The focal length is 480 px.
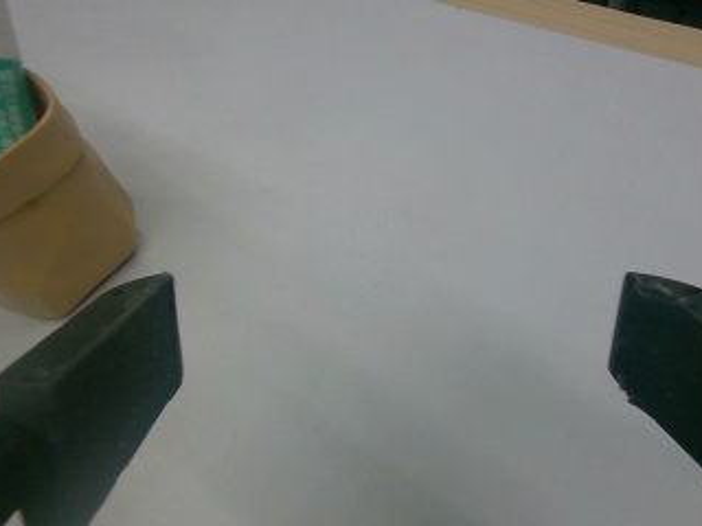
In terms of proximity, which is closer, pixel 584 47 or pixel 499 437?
pixel 499 437

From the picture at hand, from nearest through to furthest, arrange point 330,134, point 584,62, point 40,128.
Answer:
point 40,128 → point 330,134 → point 584,62

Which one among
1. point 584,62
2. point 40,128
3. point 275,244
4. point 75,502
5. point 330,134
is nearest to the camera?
point 75,502

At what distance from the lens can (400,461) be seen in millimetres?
159

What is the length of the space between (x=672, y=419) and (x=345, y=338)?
0.122 metres

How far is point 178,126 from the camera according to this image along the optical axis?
0.906ft

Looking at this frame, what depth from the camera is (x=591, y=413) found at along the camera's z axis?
0.164 meters

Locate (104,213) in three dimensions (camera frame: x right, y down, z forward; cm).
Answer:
(-9.9, -2.0, 19.0)

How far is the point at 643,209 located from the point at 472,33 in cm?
17.3

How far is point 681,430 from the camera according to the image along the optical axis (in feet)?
0.255

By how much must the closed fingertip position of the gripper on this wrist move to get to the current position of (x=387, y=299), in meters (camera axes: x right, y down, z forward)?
(0.006, 0.009, 0.084)

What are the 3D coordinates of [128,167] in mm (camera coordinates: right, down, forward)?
(-120, -52, 256)

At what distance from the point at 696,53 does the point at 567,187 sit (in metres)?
0.198

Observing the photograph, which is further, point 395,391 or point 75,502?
point 395,391

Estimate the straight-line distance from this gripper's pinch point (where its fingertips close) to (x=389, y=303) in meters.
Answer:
0.084

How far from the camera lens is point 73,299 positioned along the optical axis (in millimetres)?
194

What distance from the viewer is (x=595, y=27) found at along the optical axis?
35.1cm

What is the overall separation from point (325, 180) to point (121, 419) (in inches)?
7.14

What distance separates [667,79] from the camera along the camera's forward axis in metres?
0.276

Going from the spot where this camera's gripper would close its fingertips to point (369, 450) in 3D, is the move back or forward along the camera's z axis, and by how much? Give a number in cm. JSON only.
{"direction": "forward", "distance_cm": 4.9}

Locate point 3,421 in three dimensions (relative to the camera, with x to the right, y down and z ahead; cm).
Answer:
(-4.3, 2.0, 5.9)

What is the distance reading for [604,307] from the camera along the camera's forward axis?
7.42 inches

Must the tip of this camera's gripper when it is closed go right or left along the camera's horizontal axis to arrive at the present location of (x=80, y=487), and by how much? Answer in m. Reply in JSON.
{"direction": "left", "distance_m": 0.046}

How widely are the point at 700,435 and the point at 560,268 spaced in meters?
0.134

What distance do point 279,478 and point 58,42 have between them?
354 millimetres

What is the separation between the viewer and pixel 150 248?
0.221 meters
